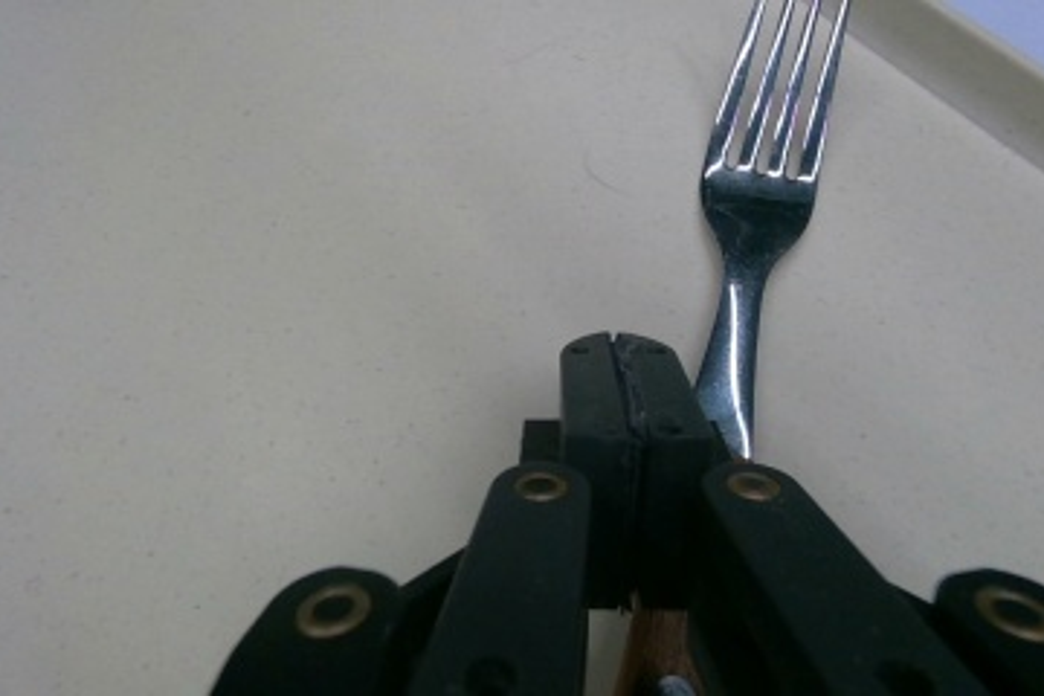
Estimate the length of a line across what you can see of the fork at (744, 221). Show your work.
Real size ≈ 1.9 cm
Endpoints: (707, 215), (798, 231)
Size in the image = √((798 − 707)² + (231 − 215)²) = 92 px
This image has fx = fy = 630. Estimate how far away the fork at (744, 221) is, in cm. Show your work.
Distance from the camera = focal length × real size / size in the image = 630 × 1.9 / 92 = 13.0 cm
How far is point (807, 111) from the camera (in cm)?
14.4
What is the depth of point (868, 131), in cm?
14.2
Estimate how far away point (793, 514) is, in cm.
6.6
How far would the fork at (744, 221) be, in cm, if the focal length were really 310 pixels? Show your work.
Distance from the camera = focal length × real size / size in the image = 310 × 1.9 / 92 = 6.4 cm
